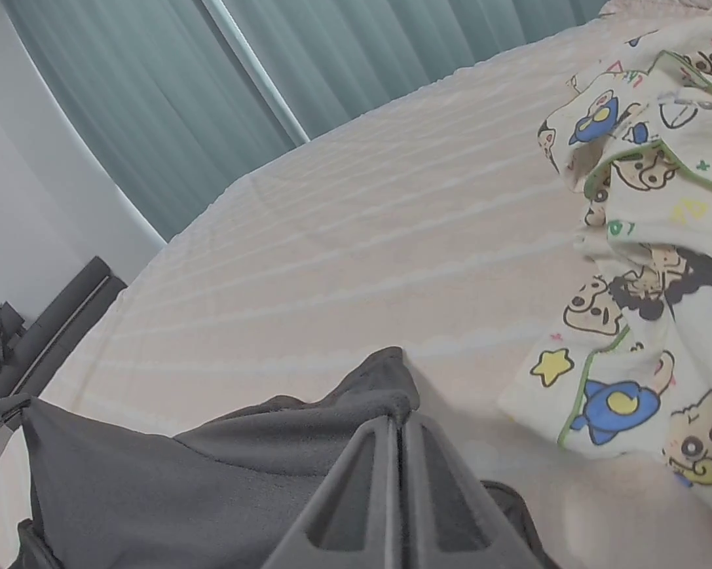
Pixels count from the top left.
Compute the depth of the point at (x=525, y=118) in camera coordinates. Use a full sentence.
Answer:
In camera coordinates, the point at (x=525, y=118) has a depth of 40 centimetres.
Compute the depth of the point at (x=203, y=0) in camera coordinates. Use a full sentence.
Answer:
In camera coordinates, the point at (x=203, y=0) has a depth of 115 centimetres.
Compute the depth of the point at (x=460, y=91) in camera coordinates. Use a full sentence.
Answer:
In camera coordinates, the point at (x=460, y=91) has a depth of 67 centimetres.
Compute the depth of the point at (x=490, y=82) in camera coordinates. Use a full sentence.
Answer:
In camera coordinates, the point at (x=490, y=82) has a depth of 61 centimetres.
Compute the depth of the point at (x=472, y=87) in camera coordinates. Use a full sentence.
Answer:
In camera coordinates, the point at (x=472, y=87) has a depth of 65 centimetres.
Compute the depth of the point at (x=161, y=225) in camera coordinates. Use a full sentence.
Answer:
In camera coordinates, the point at (x=161, y=225) has a depth of 233 centimetres.
